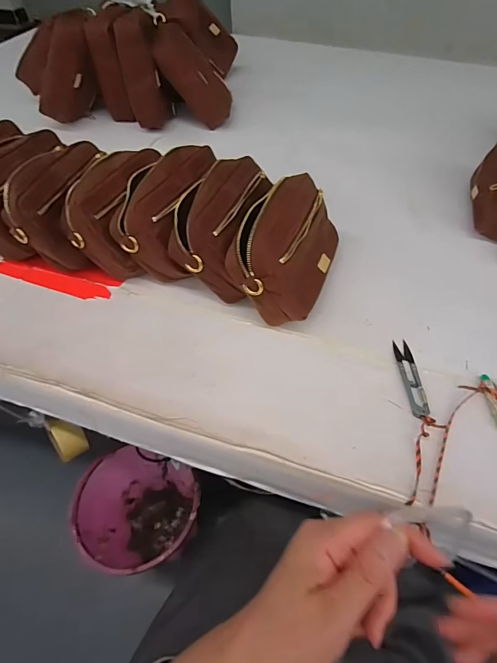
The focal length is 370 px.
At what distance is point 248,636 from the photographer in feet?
0.769

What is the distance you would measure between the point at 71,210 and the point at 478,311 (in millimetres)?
562

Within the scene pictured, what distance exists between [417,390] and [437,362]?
54 mm

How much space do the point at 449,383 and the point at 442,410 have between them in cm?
4.2

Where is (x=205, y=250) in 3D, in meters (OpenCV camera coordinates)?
(-0.051, -0.098, 0.446)

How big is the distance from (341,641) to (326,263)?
381mm

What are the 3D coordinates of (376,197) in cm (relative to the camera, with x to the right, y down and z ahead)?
(24.7, -25.9, 69.5)

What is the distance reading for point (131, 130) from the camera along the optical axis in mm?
824

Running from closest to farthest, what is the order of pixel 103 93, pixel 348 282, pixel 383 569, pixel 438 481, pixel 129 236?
pixel 383 569, pixel 438 481, pixel 129 236, pixel 348 282, pixel 103 93

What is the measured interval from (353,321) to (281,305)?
0.388 ft

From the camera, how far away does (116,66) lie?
74.1 centimetres

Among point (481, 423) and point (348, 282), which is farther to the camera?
point (348, 282)

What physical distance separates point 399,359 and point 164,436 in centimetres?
29.3

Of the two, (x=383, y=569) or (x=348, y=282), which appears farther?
(x=348, y=282)

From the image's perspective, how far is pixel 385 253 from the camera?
0.586 metres

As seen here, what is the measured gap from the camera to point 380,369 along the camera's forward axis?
0.452 meters

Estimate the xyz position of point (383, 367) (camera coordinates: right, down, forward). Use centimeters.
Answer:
(16.4, 4.3, 45.2)

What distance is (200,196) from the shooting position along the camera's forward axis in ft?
1.500

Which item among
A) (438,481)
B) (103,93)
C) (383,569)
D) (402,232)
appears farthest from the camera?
(103,93)

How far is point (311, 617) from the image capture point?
219 millimetres

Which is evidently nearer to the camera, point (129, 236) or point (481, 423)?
point (481, 423)

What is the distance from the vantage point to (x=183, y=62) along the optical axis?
72.2cm

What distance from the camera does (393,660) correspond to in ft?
1.405
